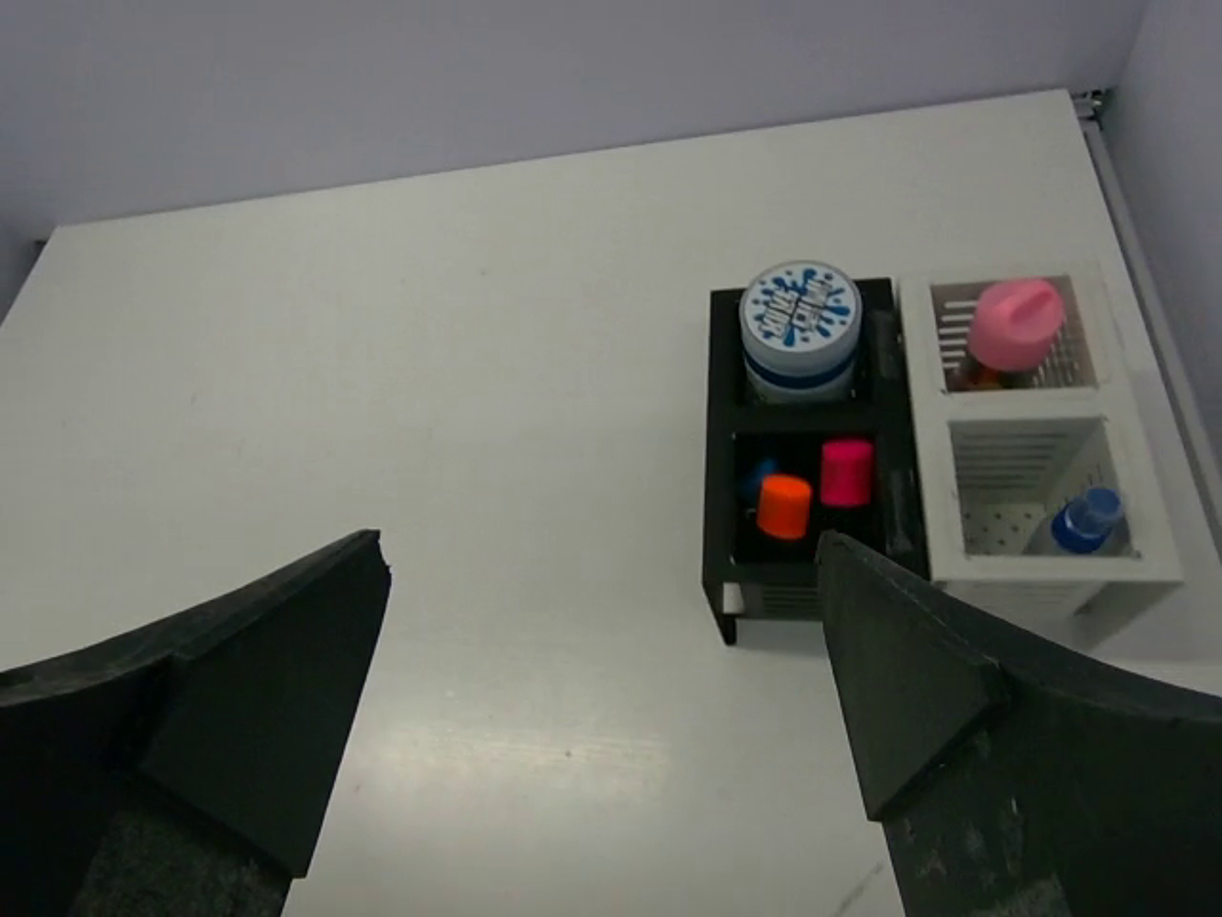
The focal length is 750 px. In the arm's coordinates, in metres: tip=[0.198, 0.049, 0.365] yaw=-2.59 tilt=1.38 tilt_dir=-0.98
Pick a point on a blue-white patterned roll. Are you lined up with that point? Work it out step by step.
Blue-white patterned roll: pixel (799, 310)
Where the gripper would land if lowered vertically: (758, 761)
Offset right in the image ~ 0.052 m
Offset up in the image ~ 0.201 m
Image right, in the arm's axes = (cos(yaw), sin(yaw)) = (cos(-2.59), sin(-2.59)) = (-0.852, -0.524)
Image up, in the arm's axes = (-sin(yaw), cos(yaw)) = (0.524, -0.852)
Move = offset right * image right + offset up * image up = 0.052 * (-0.852, -0.524) + 0.201 * (0.524, -0.852) = (0.061, -0.199) m
New position = tip + move = (0.198, 0.049) + (0.061, -0.199) = (0.259, -0.150) m
Distance to move = sqrt(0.061**2 + (-0.199)**2) = 0.208 m
Lined up (within 0.02 m)? 0.208 >= 0.02, so no
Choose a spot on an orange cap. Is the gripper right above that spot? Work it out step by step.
Orange cap: pixel (783, 516)
Where the gripper would land if lowered vertically: (758, 761)
Offset right in the image ~ 0.032 m
Offset up in the image ~ 0.109 m
Image right, in the arm's axes = (cos(yaw), sin(yaw)) = (cos(-2.59), sin(-2.59)) = (-0.852, -0.524)
Image up, in the arm's axes = (-sin(yaw), cos(yaw)) = (0.524, -0.852)
Move = offset right * image right + offset up * image up = 0.032 * (-0.852, -0.524) + 0.109 * (0.524, -0.852) = (0.030, -0.110) m
New position = tip + move = (0.198, 0.049) + (0.030, -0.110) = (0.228, -0.061) m
Distance to move = sqrt(0.030**2 + (-0.110)**2) = 0.114 m
Lined up (within 0.02 m)? 0.114 >= 0.02, so no
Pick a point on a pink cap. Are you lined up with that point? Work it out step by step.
Pink cap: pixel (1020, 314)
Where the gripper would land if lowered vertically: (758, 761)
Offset right in the image ~ 0.162 m
Offset up in the image ~ 0.190 m
Image right, in the arm's axes = (cos(yaw), sin(yaw)) = (cos(-2.59), sin(-2.59)) = (-0.852, -0.524)
Image up, in the arm's axes = (-sin(yaw), cos(yaw)) = (0.524, -0.852)
Move = offset right * image right + offset up * image up = 0.162 * (-0.852, -0.524) + 0.190 * (0.524, -0.852) = (-0.038, -0.247) m
New position = tip + move = (0.198, 0.049) + (-0.038, -0.247) = (0.160, -0.198) m
Distance to move = sqrt((-0.038)**2 + (-0.247)**2) = 0.250 m
Lined up (within 0.02 m)? 0.250 >= 0.02, so no
